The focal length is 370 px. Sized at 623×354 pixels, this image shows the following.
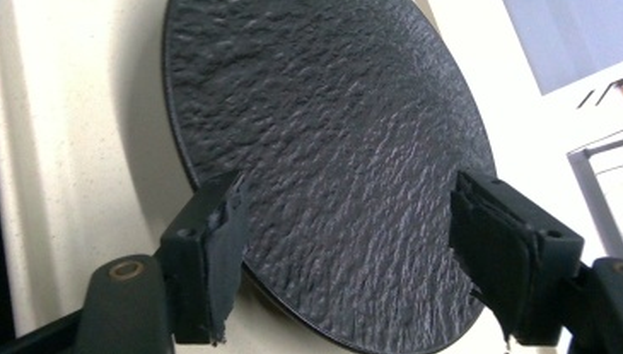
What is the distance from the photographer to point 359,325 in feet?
0.433

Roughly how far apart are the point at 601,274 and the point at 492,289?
0.023m

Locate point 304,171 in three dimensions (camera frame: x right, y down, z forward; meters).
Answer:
(-0.003, -0.002, 0.154)

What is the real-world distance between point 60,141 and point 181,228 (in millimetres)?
68

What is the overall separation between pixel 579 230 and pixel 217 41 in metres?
0.452

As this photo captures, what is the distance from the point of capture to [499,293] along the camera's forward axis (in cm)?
7.9

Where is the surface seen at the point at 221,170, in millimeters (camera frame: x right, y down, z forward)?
(-29, -2, 119)

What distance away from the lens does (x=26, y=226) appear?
9.9cm

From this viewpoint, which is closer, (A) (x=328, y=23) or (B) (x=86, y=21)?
(B) (x=86, y=21)

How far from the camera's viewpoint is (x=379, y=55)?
0.720 feet

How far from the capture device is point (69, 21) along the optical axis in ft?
0.406

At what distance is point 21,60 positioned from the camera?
0.111 metres

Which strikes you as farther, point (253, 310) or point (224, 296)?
point (253, 310)

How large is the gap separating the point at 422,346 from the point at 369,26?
173 mm

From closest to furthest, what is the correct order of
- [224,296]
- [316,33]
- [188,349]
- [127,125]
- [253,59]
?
[224,296], [188,349], [127,125], [253,59], [316,33]

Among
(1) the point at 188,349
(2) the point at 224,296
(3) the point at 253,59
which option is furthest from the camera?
(3) the point at 253,59

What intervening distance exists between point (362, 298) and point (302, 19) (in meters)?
0.133

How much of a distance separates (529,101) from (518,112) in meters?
0.055

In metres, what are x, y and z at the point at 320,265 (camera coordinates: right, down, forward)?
(0.003, 0.033, 0.136)

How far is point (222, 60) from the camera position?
0.138m

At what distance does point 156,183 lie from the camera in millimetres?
127

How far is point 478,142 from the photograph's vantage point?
242 mm

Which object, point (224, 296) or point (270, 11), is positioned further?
point (270, 11)
